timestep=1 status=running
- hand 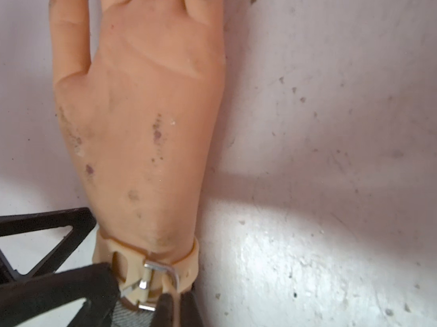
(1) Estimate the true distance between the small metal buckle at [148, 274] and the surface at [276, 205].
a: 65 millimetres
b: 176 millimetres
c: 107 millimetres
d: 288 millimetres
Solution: a
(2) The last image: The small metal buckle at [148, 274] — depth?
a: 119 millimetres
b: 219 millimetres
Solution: a
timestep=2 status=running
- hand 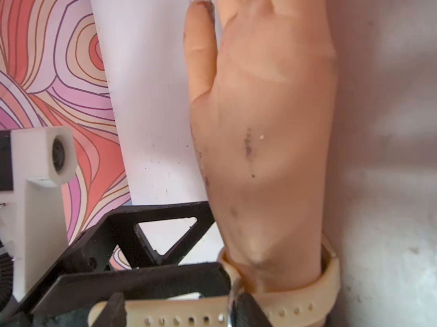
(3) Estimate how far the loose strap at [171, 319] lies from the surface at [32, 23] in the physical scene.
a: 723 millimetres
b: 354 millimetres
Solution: a
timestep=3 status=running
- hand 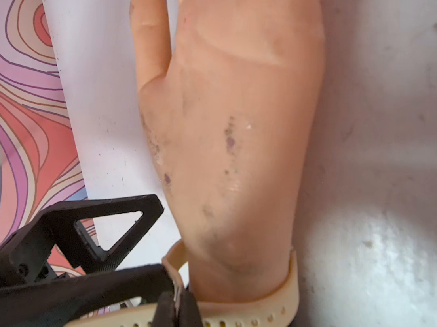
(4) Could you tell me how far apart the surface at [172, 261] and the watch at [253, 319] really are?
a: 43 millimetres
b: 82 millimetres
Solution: a
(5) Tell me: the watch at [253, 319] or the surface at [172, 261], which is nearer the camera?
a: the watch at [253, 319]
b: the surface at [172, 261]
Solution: a
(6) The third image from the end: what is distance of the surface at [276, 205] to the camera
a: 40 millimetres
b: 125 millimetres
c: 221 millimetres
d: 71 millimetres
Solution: b
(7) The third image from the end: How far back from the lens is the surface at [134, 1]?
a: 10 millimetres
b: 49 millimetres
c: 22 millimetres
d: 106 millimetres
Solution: d
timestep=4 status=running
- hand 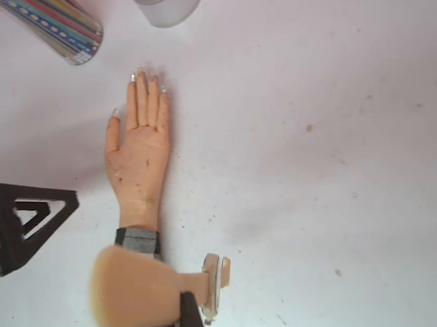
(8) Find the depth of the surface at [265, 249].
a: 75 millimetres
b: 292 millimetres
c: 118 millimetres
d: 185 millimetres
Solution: b
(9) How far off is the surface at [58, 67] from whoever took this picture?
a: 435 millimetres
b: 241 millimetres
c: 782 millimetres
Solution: a
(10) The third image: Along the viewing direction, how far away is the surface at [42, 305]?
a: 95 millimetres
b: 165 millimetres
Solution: a
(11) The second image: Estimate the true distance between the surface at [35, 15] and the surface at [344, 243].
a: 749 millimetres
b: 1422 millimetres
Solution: a
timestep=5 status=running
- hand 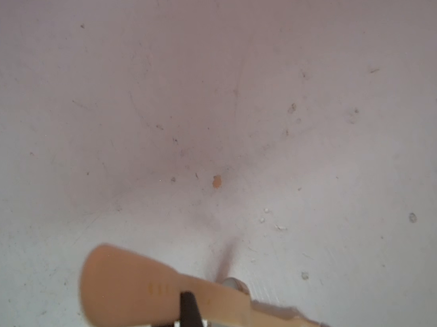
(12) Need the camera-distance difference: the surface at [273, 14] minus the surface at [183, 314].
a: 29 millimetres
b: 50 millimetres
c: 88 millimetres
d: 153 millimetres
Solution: c
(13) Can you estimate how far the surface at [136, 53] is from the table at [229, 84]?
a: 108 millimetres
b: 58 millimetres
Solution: b
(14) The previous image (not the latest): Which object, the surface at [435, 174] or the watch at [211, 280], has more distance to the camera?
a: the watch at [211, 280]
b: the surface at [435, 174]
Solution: b
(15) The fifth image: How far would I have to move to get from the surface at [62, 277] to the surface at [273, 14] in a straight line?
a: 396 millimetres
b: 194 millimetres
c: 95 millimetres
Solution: b
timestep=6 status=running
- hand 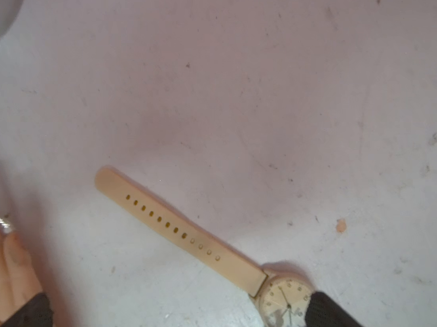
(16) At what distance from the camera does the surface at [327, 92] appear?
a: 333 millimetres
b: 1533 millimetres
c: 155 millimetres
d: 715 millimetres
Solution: c
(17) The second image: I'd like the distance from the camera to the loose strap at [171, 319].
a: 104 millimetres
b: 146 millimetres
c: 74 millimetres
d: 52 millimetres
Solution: a
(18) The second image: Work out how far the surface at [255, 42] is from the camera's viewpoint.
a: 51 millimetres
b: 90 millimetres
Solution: b
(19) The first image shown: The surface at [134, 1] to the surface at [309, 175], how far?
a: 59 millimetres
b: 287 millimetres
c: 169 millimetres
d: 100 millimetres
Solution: d
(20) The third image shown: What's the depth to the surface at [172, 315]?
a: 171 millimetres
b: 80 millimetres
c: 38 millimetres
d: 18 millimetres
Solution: b
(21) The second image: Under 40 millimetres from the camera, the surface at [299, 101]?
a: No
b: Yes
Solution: a
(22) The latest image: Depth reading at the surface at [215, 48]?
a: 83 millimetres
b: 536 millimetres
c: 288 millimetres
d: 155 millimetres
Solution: d
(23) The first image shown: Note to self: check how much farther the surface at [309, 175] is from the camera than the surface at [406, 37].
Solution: 21 millimetres
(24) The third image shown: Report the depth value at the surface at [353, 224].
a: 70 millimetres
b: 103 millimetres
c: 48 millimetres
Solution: b
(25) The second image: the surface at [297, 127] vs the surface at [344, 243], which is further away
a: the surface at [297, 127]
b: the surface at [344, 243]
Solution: b
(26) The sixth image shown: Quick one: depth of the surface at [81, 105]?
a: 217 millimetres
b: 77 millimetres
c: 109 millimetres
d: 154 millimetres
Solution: d
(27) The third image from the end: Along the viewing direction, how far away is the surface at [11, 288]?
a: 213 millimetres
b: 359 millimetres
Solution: b
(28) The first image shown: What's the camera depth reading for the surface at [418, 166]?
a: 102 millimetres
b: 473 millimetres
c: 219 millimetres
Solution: a
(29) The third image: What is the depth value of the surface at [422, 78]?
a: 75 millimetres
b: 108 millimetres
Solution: a
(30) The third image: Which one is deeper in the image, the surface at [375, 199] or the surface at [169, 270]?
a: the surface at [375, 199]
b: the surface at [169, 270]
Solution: b
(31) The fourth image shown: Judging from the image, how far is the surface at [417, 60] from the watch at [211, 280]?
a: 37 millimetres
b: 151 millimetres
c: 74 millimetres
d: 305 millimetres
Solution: d
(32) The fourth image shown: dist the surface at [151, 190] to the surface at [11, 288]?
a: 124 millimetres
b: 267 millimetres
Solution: b
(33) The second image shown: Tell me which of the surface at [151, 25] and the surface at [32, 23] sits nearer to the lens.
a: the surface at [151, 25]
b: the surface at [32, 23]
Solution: a
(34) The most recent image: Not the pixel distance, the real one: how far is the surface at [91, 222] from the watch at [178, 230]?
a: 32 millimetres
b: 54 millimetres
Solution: b
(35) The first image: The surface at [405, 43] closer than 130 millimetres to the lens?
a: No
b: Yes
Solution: b
